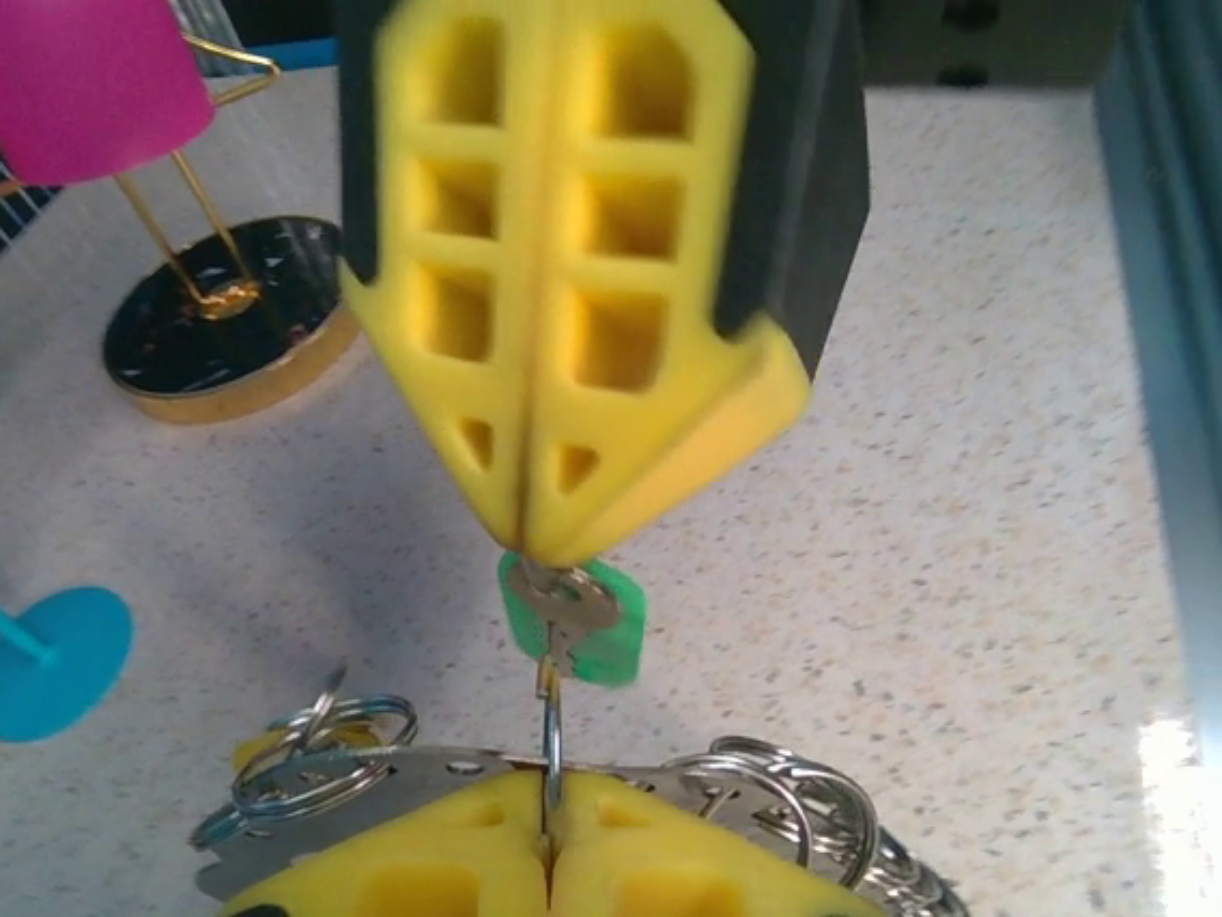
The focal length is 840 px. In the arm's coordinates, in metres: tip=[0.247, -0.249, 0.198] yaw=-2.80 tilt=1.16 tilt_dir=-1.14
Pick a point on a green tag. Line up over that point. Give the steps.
Green tag: at (594, 651)
Where the gripper would land: below the picture
Error right in the picture ≈ 0.003 m
Error up in the picture ≈ 0.027 m
Picture right, in the arm's axes = (cos(yaw), sin(yaw)) = (cos(-2.80), sin(-2.80)) = (-0.942, -0.335)
Picture up, in the arm's axes = (-sin(yaw), cos(yaw)) = (0.335, -0.942)
Move = error right × picture right + error up × picture up = 0.003 × (-0.942, -0.335) + 0.027 × (0.335, -0.942) = (0.006, -0.026) m
Target = tip + move = (0.247, -0.249) + (0.006, -0.026) = (0.253, -0.275) m
Length of the move = √(0.006² + (-0.026)²) = 0.027 m
Lined up to begin with (within 0.02 m)? 0.027 ≥ 0.02, so no
